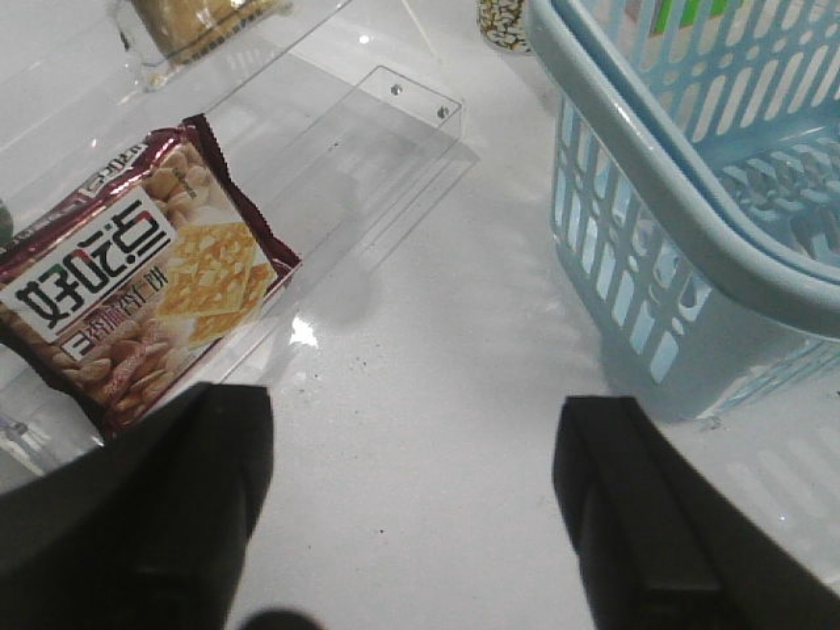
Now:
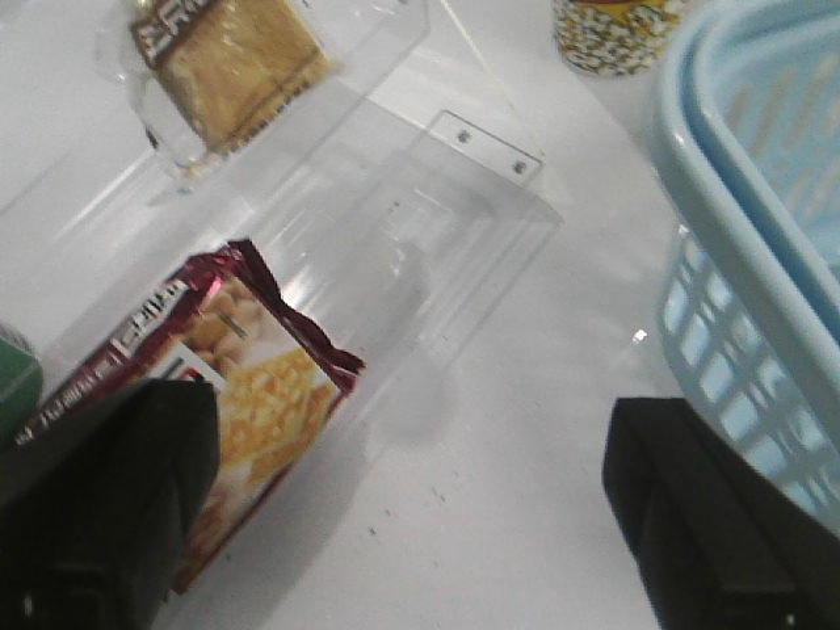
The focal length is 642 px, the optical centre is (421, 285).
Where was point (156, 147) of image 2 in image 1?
[128, 49]
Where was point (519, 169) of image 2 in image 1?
[442, 114]
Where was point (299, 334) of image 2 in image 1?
[244, 213]
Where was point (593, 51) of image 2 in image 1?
[508, 29]
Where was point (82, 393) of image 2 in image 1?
[50, 221]
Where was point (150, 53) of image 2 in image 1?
out of view
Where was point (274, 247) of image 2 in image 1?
hidden
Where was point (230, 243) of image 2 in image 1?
[186, 120]
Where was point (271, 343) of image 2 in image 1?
[217, 211]
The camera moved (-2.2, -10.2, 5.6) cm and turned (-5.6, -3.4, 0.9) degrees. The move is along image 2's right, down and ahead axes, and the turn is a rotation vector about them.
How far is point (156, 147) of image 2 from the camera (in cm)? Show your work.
Match in image 1: (128, 49)
Lens distortion: small
Without the rotation = (128, 49) rotated by (5.6, 3.4, -0.9) degrees = (158, -13)
Disparity in y = -13 - 147 = -160 px
Pixels from centre = -13 - 285 = -298 px
Depth = (focal length * move down - pixels from centre * move ahead) / disparity = (642 * (-10.2) - (-298) * 5.6) / (-160) = (-6548.4 - (-1668.8)) / (-160) = -4879.6 / (-160) = 30.5 cm
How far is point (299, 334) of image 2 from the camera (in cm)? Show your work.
Match in image 1: (244, 213)
Lens distortion: small
Without the rotation = (244, 213) rotated by (5.6, 3.4, -0.9) degrees = (280, 153)
Disparity in y = 153 - 334 = -181 px
Pixels from centre = 153 - 285 = -132 px
Depth = (focal length * move down - pixels from centre * move ahead) / disparity = (642 * (-10.2) - (-132) * 5.6) / (-181) = (-6548.4 - (-739.2)) / (-181) = -5809.2 / (-181) = 32.1 cm
